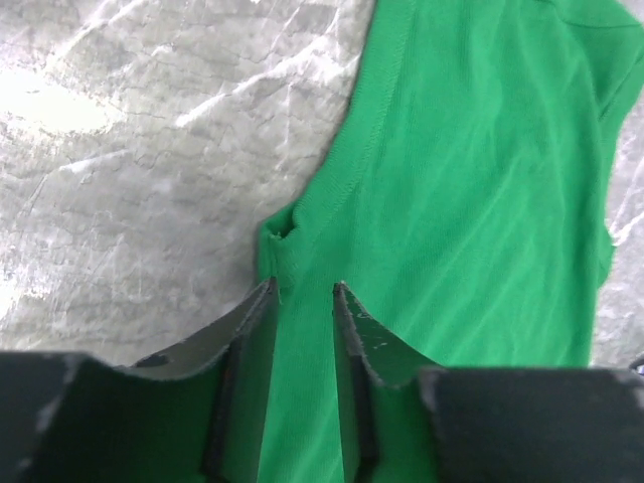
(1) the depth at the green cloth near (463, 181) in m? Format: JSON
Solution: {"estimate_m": 0.249}
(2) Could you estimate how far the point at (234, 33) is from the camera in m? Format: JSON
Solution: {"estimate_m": 0.168}
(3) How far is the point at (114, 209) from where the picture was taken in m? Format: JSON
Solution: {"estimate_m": 0.157}
